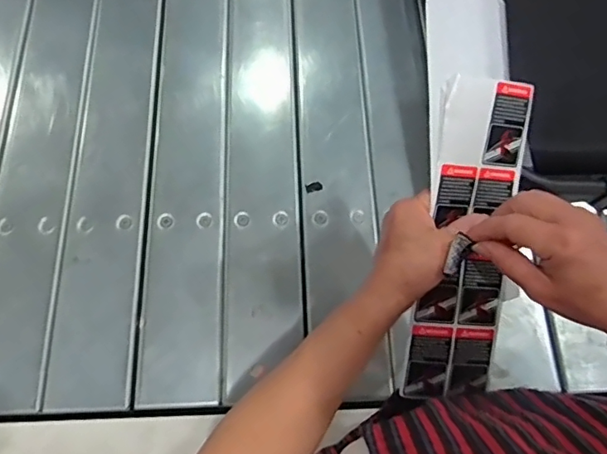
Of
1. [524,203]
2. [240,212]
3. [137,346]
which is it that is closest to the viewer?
[524,203]

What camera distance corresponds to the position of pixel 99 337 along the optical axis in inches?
24.56

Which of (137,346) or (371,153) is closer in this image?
(137,346)

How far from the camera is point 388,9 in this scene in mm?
855

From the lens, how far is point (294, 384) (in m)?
0.374

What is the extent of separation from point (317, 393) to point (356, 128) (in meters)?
0.466

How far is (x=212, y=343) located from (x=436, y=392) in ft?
0.927

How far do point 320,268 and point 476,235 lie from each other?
0.959 feet

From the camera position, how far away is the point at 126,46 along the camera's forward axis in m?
0.802

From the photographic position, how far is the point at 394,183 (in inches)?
28.25

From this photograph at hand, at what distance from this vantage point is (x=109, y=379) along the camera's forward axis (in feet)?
1.993

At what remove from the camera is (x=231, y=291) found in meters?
0.643

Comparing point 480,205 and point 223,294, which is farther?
point 223,294

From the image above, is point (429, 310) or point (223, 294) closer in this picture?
point (429, 310)

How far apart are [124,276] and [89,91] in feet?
0.929

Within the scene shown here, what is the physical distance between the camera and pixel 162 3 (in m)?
0.831

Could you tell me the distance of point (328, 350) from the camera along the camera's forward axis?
378 millimetres

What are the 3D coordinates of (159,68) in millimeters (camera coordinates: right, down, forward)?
(-213, -235, 780)

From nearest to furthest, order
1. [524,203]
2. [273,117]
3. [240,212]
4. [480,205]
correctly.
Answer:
[524,203] < [480,205] < [240,212] < [273,117]

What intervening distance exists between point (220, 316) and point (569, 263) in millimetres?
411

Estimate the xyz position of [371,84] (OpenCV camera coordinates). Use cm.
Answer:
(10.1, -21.4, 78.6)

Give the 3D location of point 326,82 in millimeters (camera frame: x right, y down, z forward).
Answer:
(34, -218, 793)

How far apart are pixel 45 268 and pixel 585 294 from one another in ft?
1.941
